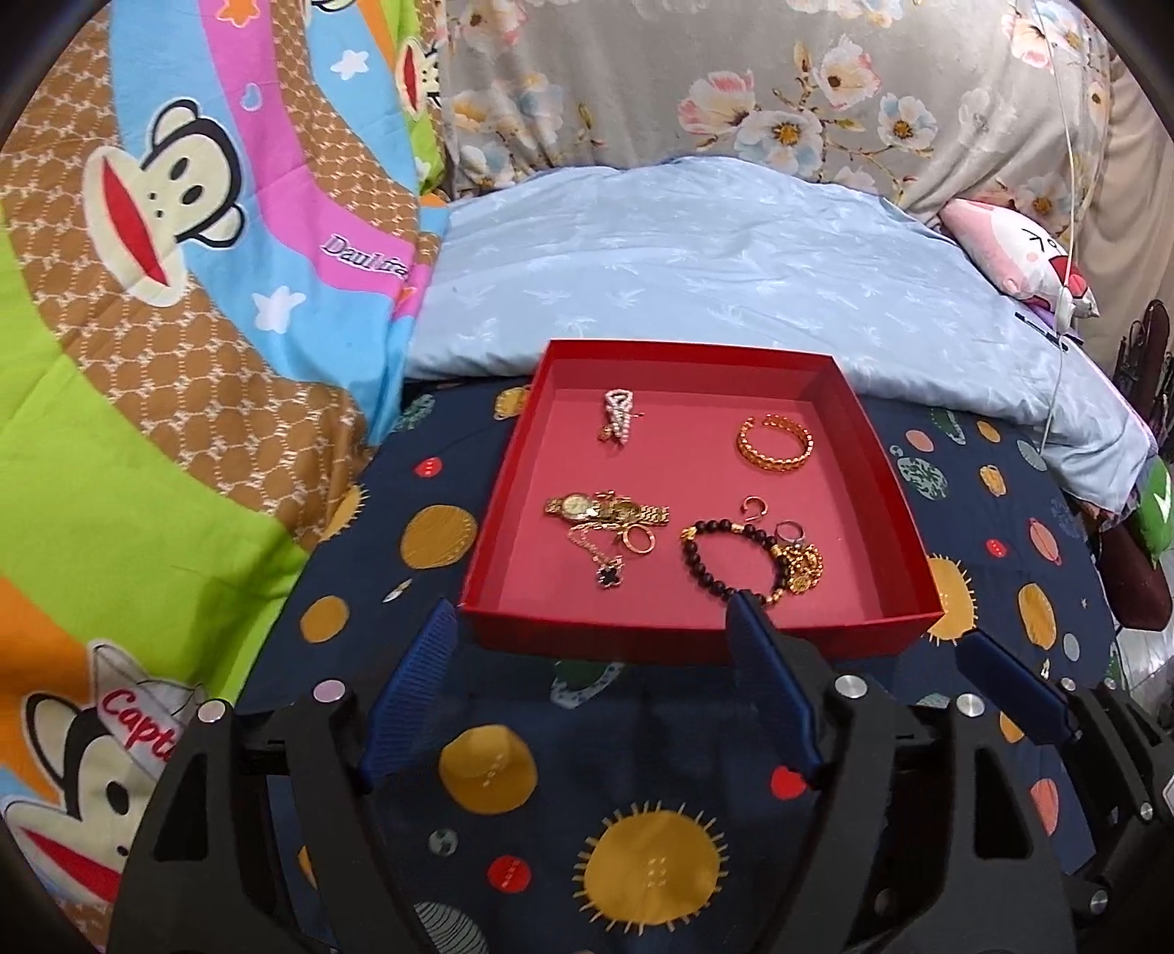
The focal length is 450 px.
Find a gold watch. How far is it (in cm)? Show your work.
Pixel: (577, 508)
Opposite edges: (545, 503), (668, 512)
Span in the image = sqrt((668 - 545)^2 + (512 - 503)^2) = 123 px
Actual span: about 7.9 cm
Depth = focal length * actual span / span in the image = 450 * 7.9 / 123 = 28.9 cm
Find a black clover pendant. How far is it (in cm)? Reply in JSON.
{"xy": [609, 574], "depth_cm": 25.5}
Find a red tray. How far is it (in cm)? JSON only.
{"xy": [532, 594], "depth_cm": 25.0}
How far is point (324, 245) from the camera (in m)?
0.405
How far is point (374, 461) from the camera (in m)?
0.342
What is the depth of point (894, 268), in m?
0.569
